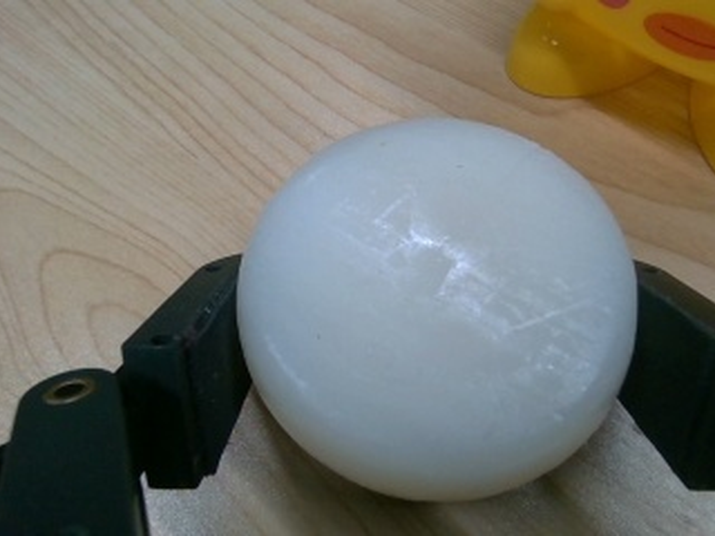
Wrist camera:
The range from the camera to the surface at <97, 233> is 0.127m.
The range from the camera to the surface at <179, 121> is 0.142m.
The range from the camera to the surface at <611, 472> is 0.091m.
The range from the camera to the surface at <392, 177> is 0.077m.
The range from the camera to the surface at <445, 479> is 0.064m.
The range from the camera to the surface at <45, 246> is 0.126m.
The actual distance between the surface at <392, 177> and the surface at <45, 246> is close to 0.097m.
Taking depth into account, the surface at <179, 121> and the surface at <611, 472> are 0.139m apart.
